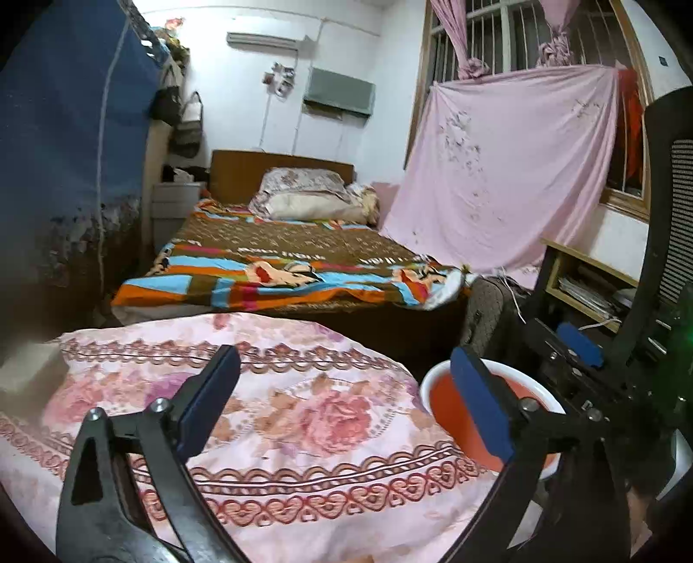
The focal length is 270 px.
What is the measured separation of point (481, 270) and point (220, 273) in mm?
1183

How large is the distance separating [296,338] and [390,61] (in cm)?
287.7

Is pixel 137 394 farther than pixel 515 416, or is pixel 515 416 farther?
pixel 137 394

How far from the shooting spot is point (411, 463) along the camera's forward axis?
0.18 metres

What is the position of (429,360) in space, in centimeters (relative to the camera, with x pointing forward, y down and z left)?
(97.1, 33.3, -34.4)

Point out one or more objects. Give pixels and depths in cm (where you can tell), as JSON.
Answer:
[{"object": "black mesh chair", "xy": [667, 224]}, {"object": "pink floral cloth", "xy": [281, 416], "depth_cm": 22.6}, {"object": "striped blanket", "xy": [281, 268], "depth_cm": 96.3}]

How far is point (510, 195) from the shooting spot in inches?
42.22

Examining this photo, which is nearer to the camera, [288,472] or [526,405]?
[526,405]

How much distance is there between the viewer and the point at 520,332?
0.71 meters

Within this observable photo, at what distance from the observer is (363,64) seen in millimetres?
2235

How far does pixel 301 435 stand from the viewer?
0.691 ft

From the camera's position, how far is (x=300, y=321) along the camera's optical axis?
1.219 feet

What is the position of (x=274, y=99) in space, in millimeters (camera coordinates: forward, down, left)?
(2130, -1719, 652)

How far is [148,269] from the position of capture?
1.68m

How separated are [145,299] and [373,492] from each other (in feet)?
1.98

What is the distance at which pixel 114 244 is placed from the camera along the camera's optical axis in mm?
1011

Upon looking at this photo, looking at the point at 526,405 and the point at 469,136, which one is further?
the point at 469,136

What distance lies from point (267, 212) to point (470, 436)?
188.0 centimetres
